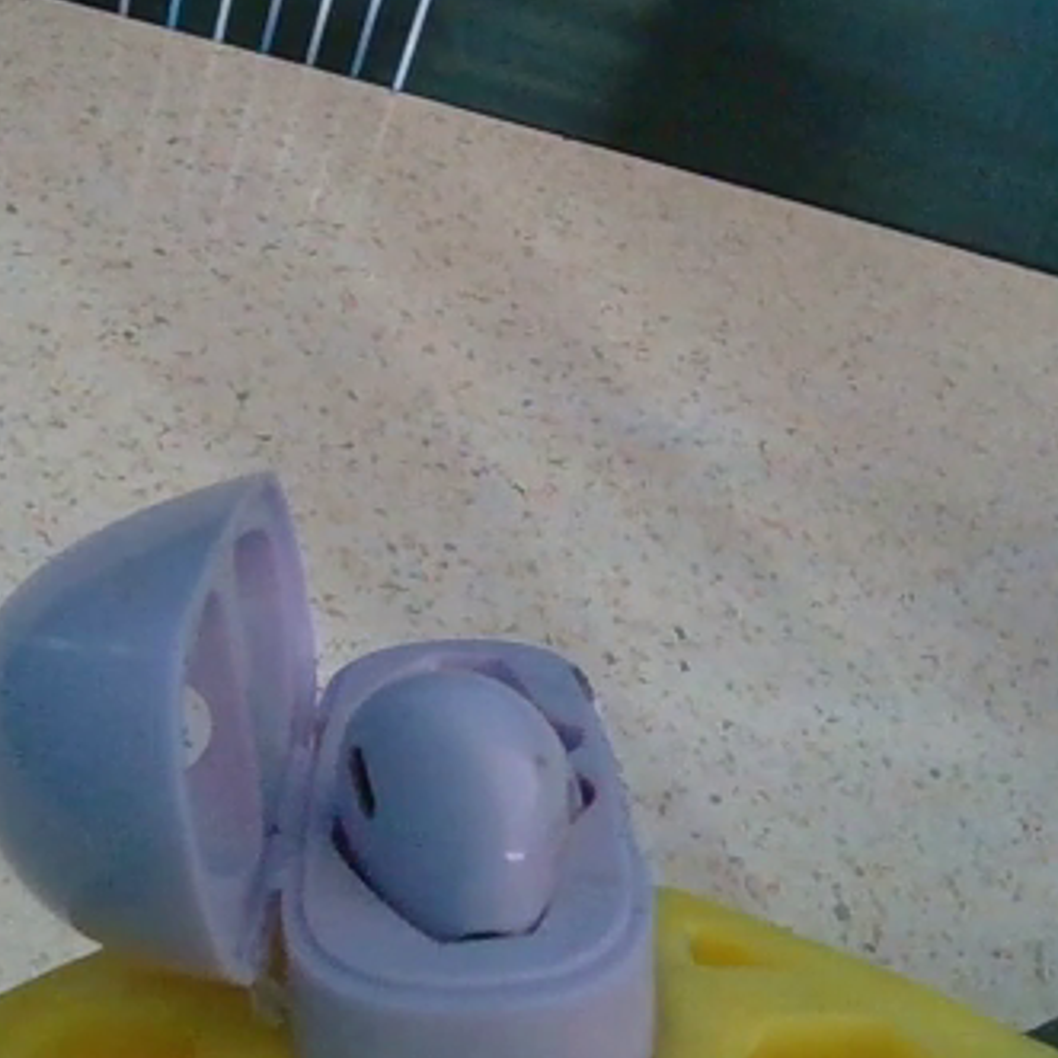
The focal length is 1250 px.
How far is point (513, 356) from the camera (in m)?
0.41
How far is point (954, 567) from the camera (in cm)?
41.0
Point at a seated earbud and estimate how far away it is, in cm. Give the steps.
Location: (455, 775)
Edge pixels: (458, 669), (458, 938)
Apparent size = 938 - 669 = 269 px
Physical size ~ 1.4 cm
Distance = focal length * physical size / apparent size = 1250 * 1.4 / 269 = 6.5 cm
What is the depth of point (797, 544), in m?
0.39
